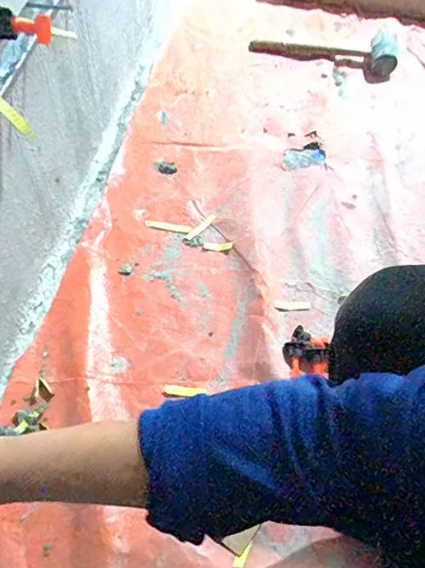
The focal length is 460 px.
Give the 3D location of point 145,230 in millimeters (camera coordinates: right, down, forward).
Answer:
(-123, -97, 835)

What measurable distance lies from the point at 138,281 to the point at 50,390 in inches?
8.80

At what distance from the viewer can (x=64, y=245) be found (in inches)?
30.98

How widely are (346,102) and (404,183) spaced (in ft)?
0.832

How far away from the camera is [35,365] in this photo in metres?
0.686

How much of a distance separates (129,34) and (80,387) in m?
0.742

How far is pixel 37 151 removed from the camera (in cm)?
64.6

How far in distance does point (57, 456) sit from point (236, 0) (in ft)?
4.256

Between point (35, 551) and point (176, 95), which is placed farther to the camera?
point (176, 95)

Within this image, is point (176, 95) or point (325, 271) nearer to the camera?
point (325, 271)

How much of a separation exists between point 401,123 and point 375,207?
28.6 cm

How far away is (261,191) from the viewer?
2.872ft

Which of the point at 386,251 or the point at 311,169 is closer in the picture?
the point at 386,251

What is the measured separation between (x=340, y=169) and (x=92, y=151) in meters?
0.492

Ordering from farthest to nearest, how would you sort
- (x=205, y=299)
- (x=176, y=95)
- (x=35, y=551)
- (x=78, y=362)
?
(x=176, y=95) > (x=205, y=299) > (x=78, y=362) > (x=35, y=551)

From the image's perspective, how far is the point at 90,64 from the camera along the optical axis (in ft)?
2.559

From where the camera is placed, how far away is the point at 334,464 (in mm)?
323

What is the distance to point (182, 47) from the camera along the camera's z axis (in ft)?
3.648

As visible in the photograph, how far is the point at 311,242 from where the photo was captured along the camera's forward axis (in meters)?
0.835

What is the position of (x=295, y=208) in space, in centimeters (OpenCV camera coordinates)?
(15.6, -14.2, 86.9)

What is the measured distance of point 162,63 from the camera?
1.073 m

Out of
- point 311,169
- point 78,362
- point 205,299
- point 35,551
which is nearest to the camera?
point 35,551

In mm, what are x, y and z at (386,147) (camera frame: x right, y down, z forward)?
(367, -287, 978)
